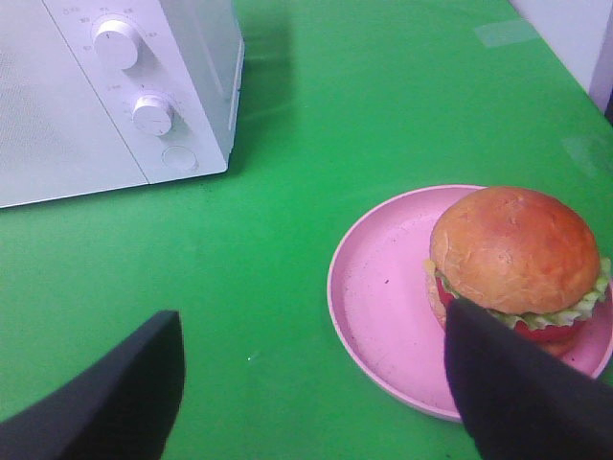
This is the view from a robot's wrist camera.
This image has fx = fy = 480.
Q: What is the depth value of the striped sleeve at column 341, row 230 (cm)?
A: I don't see a striped sleeve.
Q: Compute the depth of the point at column 448, row 85 in camera coordinates. I need it in cm.
A: About 60.8 cm.
Q: In this picture, how far from the camera is the point at column 172, row 296 (cm)?
A: About 43.6 cm.
